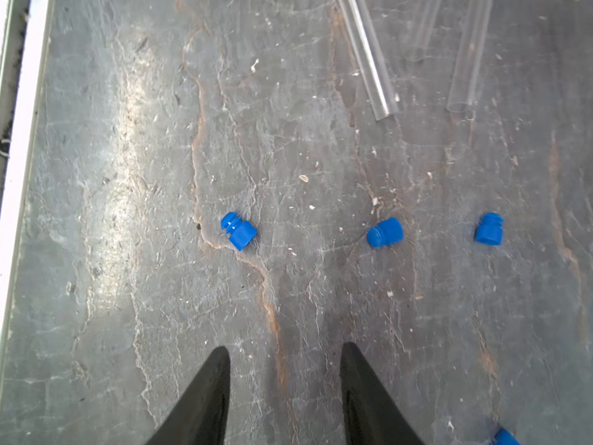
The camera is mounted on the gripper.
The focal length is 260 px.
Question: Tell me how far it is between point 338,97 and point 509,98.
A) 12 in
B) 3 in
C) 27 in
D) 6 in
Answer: D)

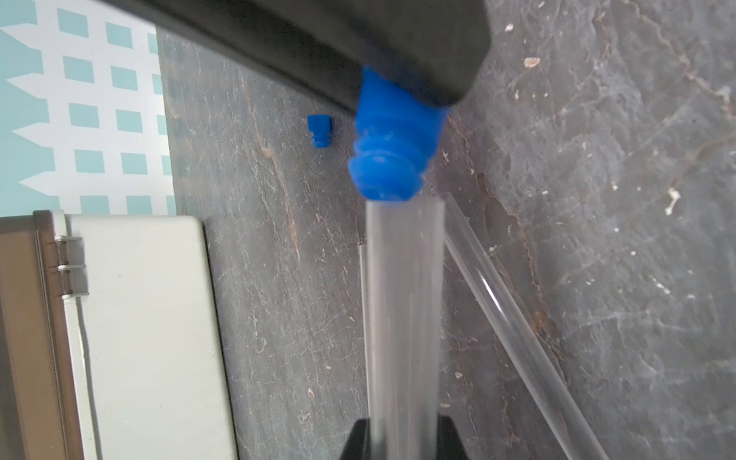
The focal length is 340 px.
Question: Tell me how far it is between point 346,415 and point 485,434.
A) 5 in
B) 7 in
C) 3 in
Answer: A)

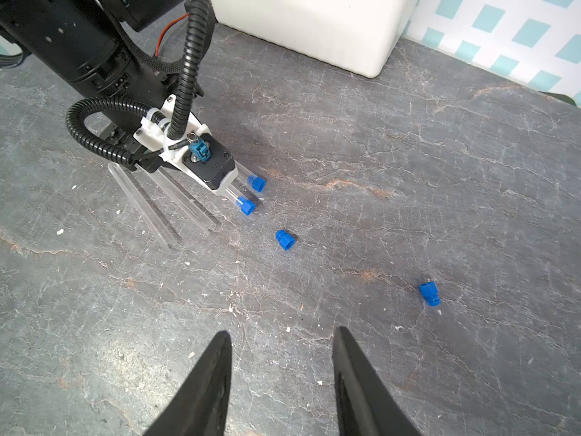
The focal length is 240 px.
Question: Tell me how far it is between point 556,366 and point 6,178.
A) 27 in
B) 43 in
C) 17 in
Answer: A)

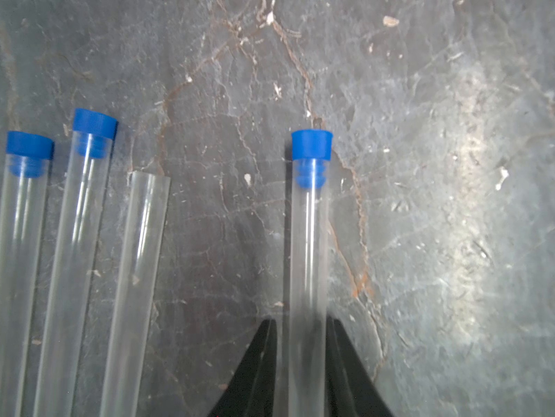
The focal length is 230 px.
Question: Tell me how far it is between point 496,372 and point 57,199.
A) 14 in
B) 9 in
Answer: B)

